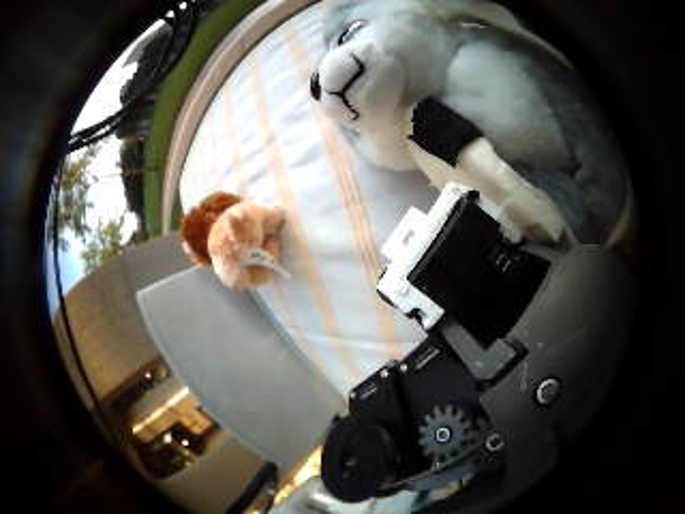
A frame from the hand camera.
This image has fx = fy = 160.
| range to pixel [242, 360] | 0.164 m |
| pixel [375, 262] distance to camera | 0.122 m |
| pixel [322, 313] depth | 0.170 m |
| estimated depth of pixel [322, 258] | 0.145 m |
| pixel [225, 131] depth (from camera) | 0.159 m |
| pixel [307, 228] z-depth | 0.142 m |
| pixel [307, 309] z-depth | 0.180 m |
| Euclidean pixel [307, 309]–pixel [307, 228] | 0.096 m |
